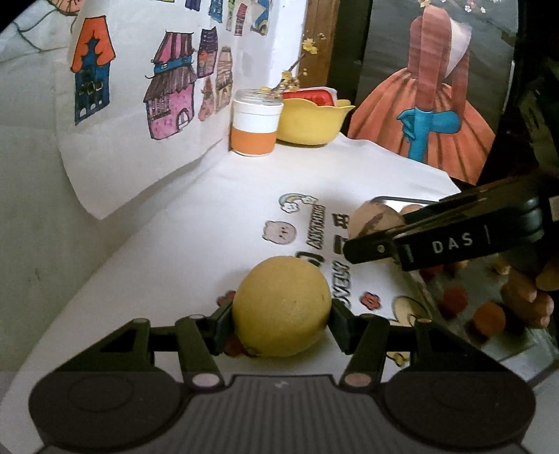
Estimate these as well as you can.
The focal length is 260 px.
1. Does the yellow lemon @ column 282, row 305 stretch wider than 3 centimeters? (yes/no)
Yes.
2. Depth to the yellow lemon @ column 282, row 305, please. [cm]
11.9 centimeters.
